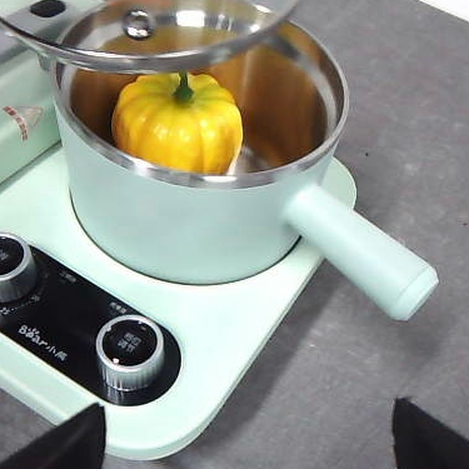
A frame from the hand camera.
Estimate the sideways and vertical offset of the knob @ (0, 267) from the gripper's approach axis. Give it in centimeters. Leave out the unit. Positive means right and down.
[-12.7, 2.4]
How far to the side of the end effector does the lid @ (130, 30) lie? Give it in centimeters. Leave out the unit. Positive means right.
-7.0
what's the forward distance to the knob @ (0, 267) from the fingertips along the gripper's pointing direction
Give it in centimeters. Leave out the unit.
16.9
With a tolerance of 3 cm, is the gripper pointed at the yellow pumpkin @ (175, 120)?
nope
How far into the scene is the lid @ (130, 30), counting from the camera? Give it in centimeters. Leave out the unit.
33.6
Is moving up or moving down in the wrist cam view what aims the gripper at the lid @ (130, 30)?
up
